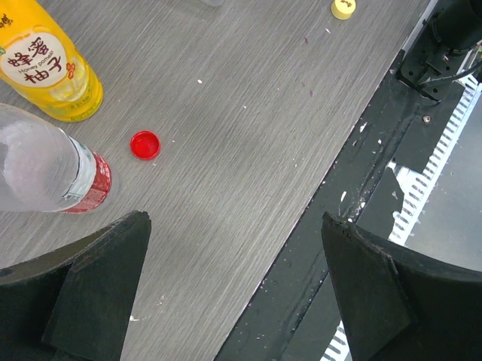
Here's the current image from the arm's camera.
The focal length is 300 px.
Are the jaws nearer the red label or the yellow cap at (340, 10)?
red label

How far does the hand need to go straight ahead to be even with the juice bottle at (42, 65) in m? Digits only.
0.134

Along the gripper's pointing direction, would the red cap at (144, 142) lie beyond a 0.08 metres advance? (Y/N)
Y.

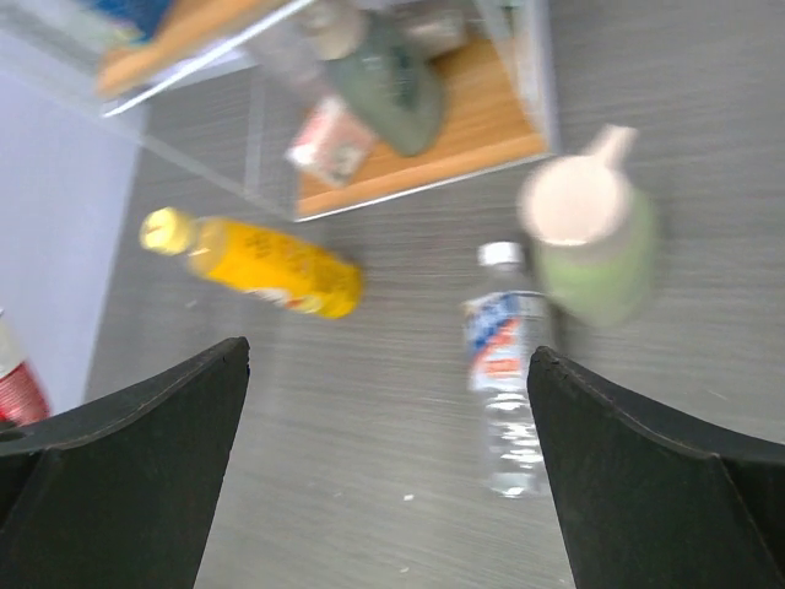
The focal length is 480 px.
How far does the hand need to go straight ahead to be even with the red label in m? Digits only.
0.066

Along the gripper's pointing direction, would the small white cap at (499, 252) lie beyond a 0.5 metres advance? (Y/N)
N.

